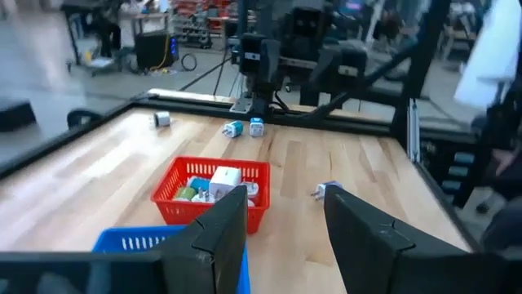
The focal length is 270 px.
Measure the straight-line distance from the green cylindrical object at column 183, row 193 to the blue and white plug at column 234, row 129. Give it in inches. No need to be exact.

10

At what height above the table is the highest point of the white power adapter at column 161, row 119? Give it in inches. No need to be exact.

1

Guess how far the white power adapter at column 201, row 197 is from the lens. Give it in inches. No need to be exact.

15

